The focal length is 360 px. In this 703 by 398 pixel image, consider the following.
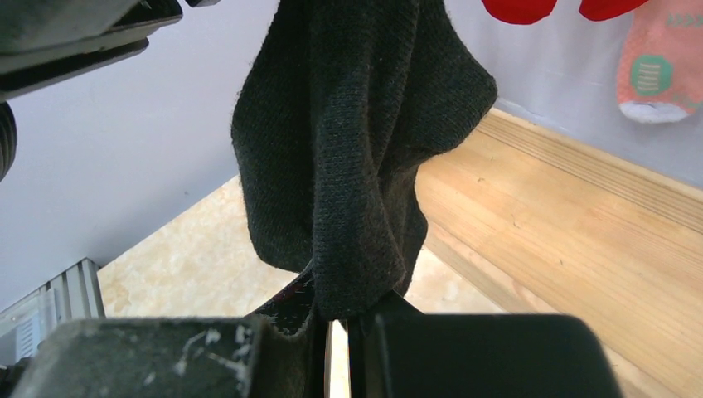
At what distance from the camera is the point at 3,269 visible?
1.944ft

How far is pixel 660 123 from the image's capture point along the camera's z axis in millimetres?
444

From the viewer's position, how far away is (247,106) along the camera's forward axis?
0.271 ft

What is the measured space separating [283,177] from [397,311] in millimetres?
42

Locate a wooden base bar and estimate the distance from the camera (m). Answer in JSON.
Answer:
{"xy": [580, 208], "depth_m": 0.466}

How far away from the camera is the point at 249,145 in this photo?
86 mm

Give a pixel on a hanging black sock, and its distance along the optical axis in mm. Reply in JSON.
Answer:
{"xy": [356, 141], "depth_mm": 76}

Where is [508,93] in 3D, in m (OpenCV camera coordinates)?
(0.272, -0.187, 0.618)

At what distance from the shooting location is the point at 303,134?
3.38 inches

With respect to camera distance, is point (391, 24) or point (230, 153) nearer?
point (391, 24)

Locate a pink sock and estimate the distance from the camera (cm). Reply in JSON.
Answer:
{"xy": [664, 67], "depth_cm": 39.8}

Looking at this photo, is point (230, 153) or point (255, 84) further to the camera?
point (230, 153)

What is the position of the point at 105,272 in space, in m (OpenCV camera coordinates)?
(-0.437, 0.126, 0.629)

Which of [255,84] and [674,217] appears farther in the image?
[674,217]

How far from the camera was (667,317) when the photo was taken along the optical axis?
0.364 meters

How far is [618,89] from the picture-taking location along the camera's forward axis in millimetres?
453

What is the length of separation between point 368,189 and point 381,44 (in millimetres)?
31

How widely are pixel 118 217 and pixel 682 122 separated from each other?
871 mm

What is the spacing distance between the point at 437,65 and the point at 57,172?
0.688 meters

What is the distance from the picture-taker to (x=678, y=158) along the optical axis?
0.449 meters
